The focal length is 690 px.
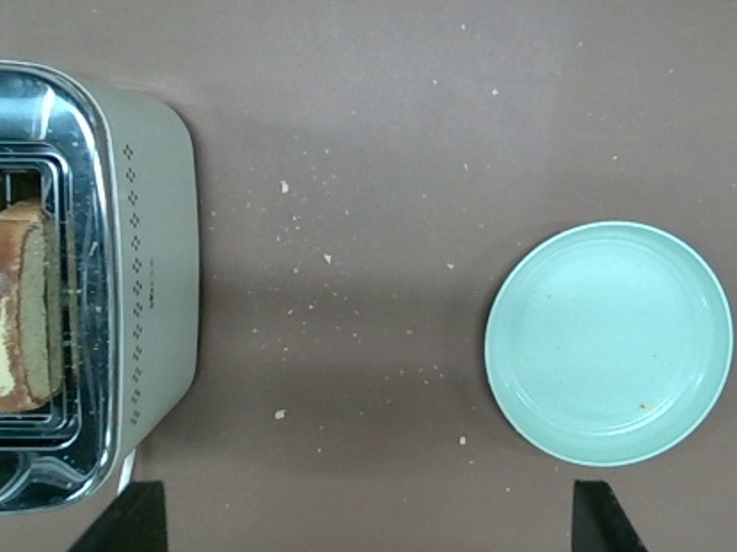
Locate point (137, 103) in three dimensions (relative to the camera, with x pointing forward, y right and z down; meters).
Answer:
(0.443, -0.147, -0.110)

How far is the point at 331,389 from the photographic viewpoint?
57.0 centimetres

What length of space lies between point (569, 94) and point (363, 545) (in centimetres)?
40.7

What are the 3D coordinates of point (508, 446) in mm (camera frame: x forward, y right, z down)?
(572, 117, 141)

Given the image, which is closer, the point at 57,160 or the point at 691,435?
the point at 57,160

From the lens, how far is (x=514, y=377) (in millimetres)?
552

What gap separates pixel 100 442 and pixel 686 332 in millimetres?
434

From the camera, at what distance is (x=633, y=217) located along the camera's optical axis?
1.761 ft

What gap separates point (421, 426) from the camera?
572 millimetres

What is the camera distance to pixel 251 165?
543 mm

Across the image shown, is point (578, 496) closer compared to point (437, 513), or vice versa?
point (578, 496)

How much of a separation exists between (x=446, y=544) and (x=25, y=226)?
418 mm

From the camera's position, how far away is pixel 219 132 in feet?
1.769

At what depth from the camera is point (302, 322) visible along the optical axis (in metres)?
0.562

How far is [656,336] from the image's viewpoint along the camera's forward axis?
0.546 meters

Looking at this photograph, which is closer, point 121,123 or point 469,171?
point 121,123

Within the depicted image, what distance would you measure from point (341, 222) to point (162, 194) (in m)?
0.148

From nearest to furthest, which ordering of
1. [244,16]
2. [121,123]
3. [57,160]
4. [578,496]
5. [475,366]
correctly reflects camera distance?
[578,496]
[57,160]
[121,123]
[244,16]
[475,366]

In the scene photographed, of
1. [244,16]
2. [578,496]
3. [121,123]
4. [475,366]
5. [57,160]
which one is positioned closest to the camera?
[578,496]

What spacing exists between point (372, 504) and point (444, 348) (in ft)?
0.478

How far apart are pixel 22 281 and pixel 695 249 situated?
18.67 inches

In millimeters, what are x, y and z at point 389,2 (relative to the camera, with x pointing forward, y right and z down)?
(518, 17, -211)

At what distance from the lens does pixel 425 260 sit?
55.0 cm
